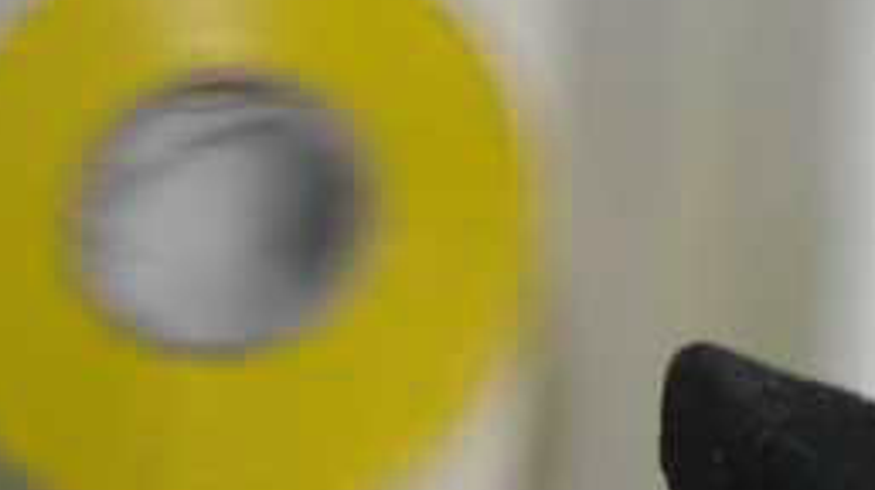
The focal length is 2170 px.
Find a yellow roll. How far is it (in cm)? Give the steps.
Position in the image: (171, 444)
Edges: (5, 454), (445, 13)
Span in the image = sqrt((445 - 5)**2 + (454 - 13)**2) = 623 px
Real span ~ 7.4 cm
Distance from the camera = focal length * real span / span in the image = 2170 * 7.4 / 623 = 25.8 cm
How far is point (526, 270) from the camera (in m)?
0.25
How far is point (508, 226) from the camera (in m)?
0.25
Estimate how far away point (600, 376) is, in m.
0.27
